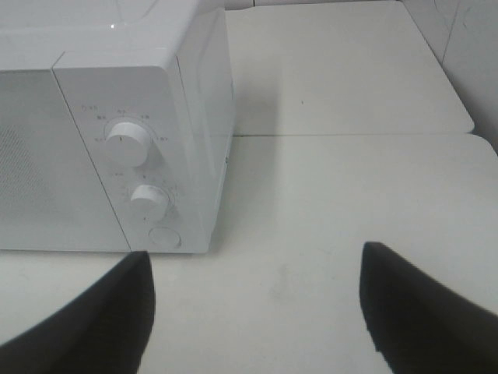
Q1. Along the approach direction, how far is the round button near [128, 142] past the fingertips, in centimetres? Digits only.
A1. 22.0

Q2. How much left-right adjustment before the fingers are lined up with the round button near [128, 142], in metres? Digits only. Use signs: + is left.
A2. 0.098

